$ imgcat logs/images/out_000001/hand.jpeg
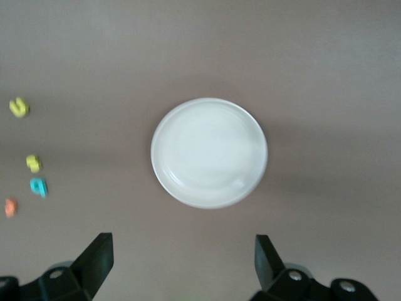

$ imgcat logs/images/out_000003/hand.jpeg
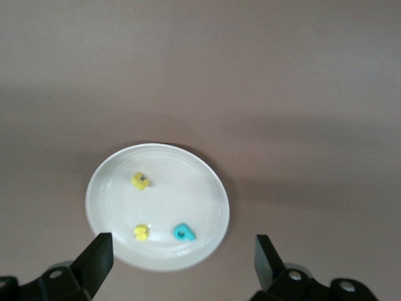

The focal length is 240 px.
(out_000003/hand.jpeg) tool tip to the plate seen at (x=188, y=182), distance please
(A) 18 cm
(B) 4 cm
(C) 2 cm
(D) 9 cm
A
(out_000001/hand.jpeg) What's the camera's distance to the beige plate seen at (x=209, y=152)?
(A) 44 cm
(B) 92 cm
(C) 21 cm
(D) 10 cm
A
